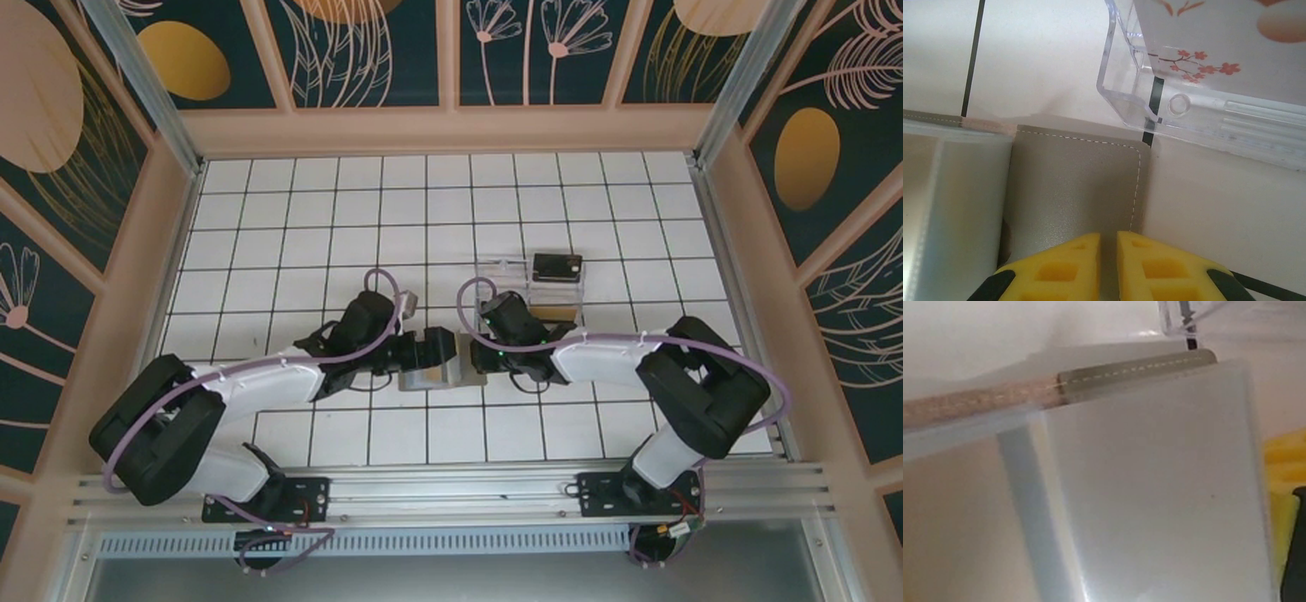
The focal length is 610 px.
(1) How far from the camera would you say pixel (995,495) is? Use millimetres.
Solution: ~135 mm
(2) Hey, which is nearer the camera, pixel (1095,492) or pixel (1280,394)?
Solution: Pixel (1095,492)
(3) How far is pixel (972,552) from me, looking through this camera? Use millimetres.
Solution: ~129 mm
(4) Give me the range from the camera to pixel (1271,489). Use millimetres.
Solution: ~147 mm
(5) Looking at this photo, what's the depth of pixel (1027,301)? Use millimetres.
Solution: ~152 mm
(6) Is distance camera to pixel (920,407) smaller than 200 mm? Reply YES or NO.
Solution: YES
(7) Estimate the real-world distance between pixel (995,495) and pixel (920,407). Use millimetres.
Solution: ~24 mm
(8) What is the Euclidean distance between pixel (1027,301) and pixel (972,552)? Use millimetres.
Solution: ~62 mm
